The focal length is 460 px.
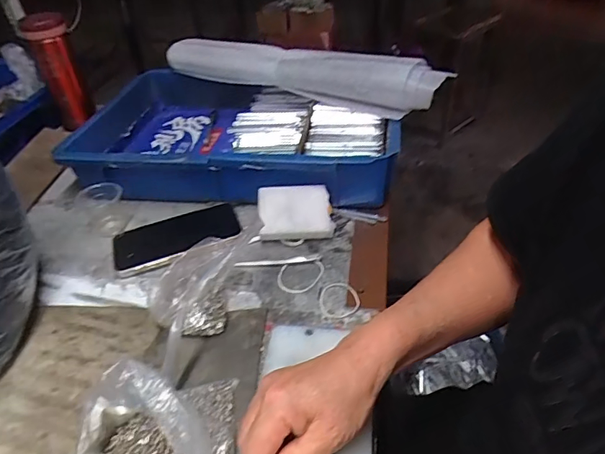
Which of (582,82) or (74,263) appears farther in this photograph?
(582,82)

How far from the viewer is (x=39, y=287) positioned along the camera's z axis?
19.36 inches

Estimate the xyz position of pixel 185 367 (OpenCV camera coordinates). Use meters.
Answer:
(-0.104, 0.125, 0.412)

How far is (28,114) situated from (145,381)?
53.8 cm

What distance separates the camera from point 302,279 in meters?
0.483

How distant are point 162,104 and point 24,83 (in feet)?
0.678

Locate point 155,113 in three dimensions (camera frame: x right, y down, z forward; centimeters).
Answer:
(-23.9, -18.4, 75.4)

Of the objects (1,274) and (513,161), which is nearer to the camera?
(1,274)

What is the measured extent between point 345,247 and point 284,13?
1143mm

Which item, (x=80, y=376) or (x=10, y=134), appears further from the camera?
(x=10, y=134)

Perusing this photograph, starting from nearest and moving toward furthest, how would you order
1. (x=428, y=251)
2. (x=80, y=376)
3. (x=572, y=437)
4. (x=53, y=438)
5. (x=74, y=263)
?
(x=572, y=437)
(x=53, y=438)
(x=80, y=376)
(x=74, y=263)
(x=428, y=251)

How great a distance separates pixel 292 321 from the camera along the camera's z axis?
441mm

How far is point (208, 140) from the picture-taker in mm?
694

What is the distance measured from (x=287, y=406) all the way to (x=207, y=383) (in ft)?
0.401

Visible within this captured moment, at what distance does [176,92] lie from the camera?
0.739 meters

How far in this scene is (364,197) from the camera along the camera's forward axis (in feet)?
1.816

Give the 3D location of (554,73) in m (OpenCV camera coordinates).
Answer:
(0.947, -0.577, 1.742)

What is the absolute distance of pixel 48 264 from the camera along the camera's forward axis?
1.752ft

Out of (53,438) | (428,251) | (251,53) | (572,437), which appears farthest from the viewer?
(428,251)

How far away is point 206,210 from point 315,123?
177 millimetres

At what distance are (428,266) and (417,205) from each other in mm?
244

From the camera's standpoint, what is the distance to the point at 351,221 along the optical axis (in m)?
0.541

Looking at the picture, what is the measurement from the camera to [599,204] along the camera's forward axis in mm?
287
